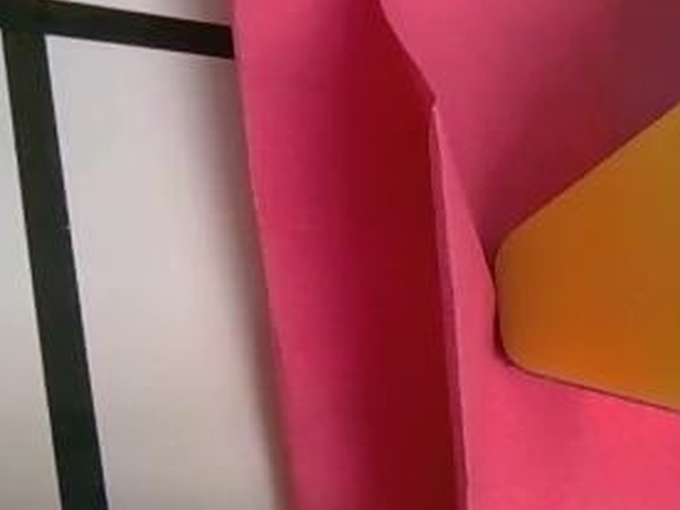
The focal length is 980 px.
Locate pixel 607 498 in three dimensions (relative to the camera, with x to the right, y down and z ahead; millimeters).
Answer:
(32, 29, 111)

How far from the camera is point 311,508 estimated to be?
0.313ft

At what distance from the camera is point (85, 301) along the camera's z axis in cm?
9.3

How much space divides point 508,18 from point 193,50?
0.138ft

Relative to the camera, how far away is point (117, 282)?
95 millimetres

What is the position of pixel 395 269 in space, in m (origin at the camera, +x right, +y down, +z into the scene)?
(0.006, 0.002, 0.108)

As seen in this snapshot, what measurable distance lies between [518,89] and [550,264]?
31 mm

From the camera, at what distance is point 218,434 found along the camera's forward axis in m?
0.095

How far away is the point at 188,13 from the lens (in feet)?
0.359

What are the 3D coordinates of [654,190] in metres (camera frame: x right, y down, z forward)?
(0.030, -0.006, 0.093)

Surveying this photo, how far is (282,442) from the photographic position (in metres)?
0.098

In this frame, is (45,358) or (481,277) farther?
(481,277)

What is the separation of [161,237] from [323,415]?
2.4cm

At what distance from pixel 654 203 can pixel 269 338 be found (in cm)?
4.1

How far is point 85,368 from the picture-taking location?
0.091m

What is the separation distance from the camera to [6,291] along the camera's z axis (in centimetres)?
9.0

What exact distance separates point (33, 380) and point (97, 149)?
2.4cm

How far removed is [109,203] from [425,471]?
0.137ft

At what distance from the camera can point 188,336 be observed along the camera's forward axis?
0.097 m

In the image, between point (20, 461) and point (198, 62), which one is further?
point (198, 62)
